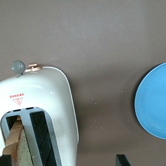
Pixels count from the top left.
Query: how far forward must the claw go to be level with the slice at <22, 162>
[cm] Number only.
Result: 9.5
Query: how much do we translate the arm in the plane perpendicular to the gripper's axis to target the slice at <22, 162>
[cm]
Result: left by 7.0; down by 5.3
